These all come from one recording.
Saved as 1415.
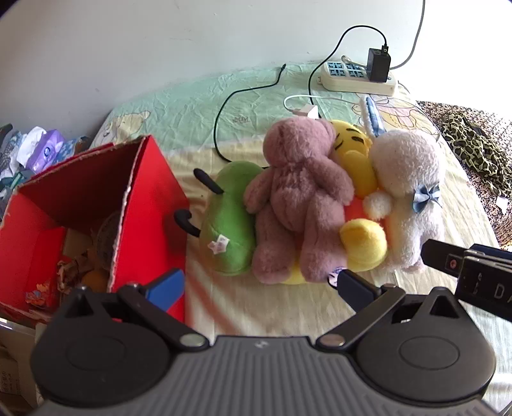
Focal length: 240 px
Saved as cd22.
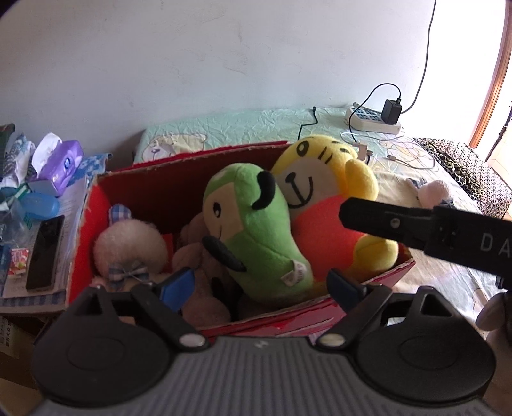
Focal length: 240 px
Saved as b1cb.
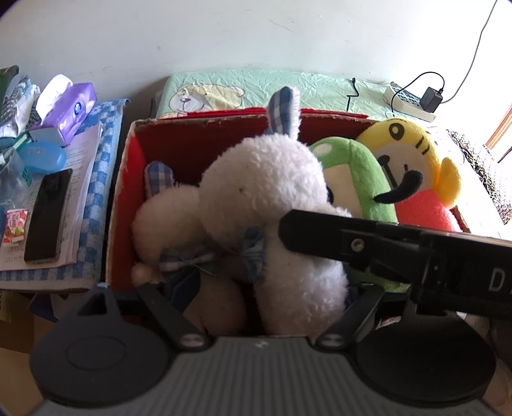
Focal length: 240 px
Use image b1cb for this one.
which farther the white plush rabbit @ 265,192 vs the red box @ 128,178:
the red box
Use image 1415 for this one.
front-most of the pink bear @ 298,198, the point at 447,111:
the pink bear @ 298,198
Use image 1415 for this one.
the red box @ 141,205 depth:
19cm
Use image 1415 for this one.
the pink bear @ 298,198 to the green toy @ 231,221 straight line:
6cm
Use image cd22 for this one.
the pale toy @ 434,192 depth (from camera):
35cm
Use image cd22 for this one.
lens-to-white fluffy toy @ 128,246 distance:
19cm
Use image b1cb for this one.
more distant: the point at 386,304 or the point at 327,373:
the point at 386,304
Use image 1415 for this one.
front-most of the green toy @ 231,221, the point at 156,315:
the point at 156,315
